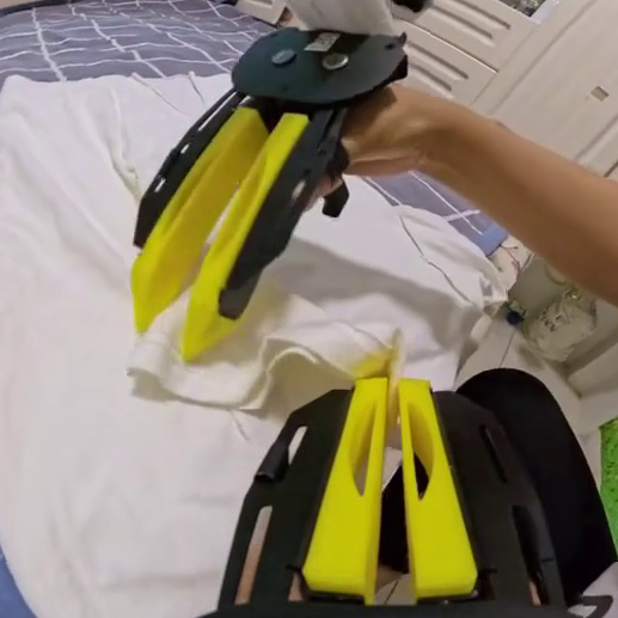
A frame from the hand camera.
Question: Measure how far the spot at (115, 527) and the spot at (445, 520) are from each other. Use centimetres. Leave out the unit.
Answer: 19

Question: The spot at (460, 540) or the spot at (115, 527), farther from camera?
Answer: spot at (115, 527)

Question: If I drew a straight line from the spot at (346, 242) to the spot at (324, 533), how long would it be, in centimetres? Leave out the unit.
Answer: 41

Question: Please determine how far apart the spot at (132, 414) and the spot at (460, 540) are. Use centimetres. Leave out the unit.
Answer: 21

Question: camera to the spot at (132, 414) distance pls
Use centimetres. Leave out the unit.
Answer: 20

Question: In this picture, how far from the camera is the spot at (445, 520), in centimetres? Leave out the unit.
Answer: 6

Question: i need the depth for the spot at (346, 242)
Use centimetres. Leave out the unit.
Answer: 44

Question: If I'm looking through this camera, how far away is the spot at (549, 317), in centimetres? Leave out the unit.
Answer: 182

